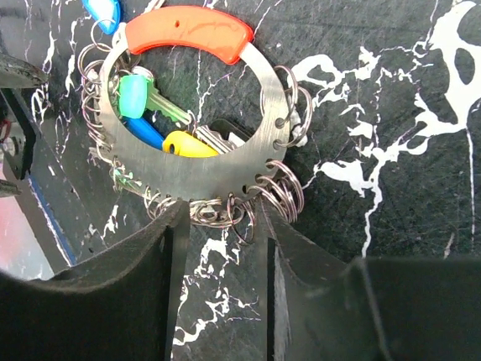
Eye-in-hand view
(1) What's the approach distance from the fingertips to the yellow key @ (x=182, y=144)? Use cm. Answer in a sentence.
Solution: The forward distance from the fingertips along the tool axis to the yellow key @ (x=182, y=144) is 3.8 centimetres.
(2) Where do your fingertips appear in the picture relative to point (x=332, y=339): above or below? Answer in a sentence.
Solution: In the picture, the fingertips are above point (x=332, y=339).
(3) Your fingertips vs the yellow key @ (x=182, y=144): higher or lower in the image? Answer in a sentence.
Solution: In the image, the fingertips appear lower than the yellow key @ (x=182, y=144).
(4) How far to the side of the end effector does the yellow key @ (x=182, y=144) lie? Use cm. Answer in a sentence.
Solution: The side offset from the fingertips to the yellow key @ (x=182, y=144) works out to 1.9 centimetres left.
